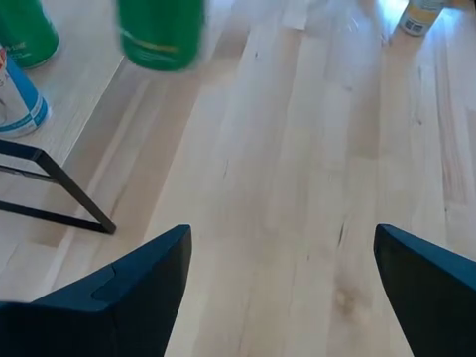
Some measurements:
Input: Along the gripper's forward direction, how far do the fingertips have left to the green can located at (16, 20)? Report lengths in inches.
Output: approximately 8.0 in
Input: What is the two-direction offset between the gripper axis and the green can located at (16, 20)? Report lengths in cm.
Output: left: 21.0 cm / up: 9.2 cm
